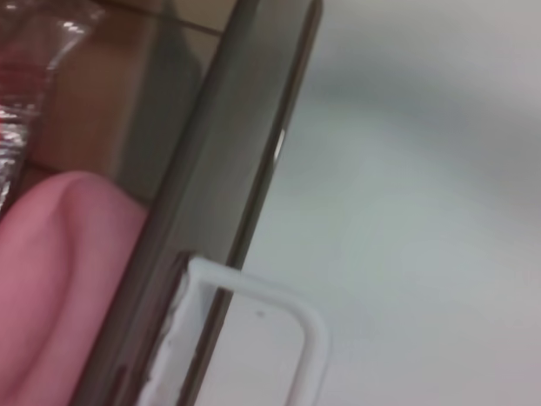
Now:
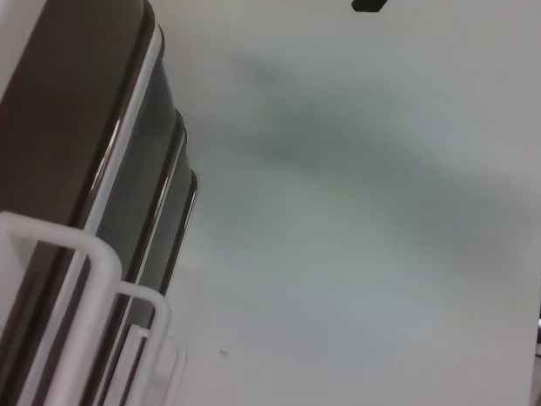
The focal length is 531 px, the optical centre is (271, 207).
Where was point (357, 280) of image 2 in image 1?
[402, 240]
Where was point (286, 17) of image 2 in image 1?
out of view
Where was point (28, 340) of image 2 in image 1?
moved
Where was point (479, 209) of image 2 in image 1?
[539, 161]
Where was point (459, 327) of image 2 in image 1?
[515, 289]
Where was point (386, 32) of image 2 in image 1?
out of view
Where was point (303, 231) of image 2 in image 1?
[343, 189]
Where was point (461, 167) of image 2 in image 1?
[519, 115]
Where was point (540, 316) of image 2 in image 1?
out of view
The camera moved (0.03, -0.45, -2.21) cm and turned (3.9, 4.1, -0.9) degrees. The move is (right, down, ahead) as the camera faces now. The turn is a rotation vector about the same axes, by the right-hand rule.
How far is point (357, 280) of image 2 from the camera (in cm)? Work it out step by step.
Same point in image 1: (402, 240)
Lens distortion: small
Corrected for the turn = (402, 240) rotated by (-3.9, -4.1, 0.9) degrees = (362, 277)
Parallax in x = 362 - 357 = 5 px, too small to triangulate
Depth by eye ≈ 39.4 cm
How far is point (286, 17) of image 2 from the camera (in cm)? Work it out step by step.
Same point in image 1: out of view, so can't triangulate
Depth by eye ≈ 41.9 cm
